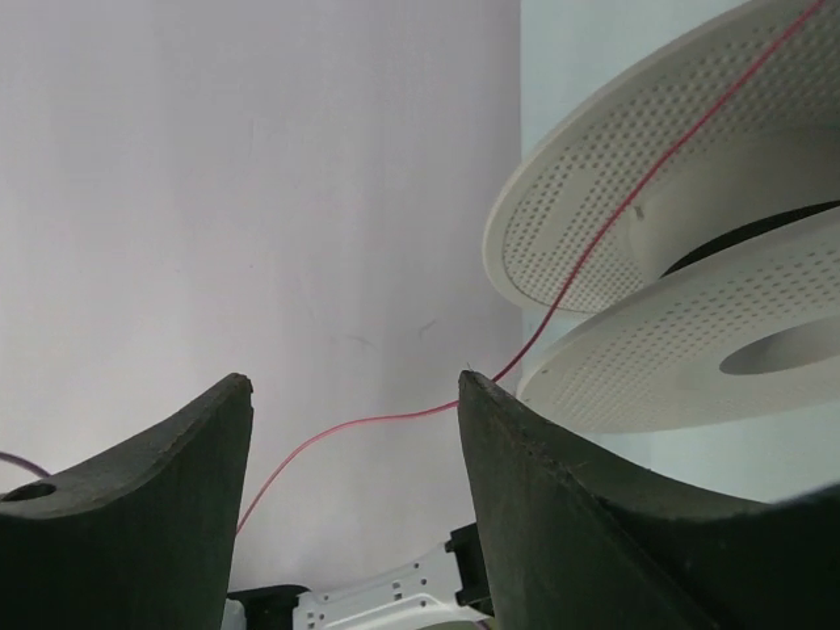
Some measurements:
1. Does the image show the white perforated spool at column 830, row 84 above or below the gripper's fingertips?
Above.
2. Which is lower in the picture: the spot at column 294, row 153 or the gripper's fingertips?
The gripper's fingertips.
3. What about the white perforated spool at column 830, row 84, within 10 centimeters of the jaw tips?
No.
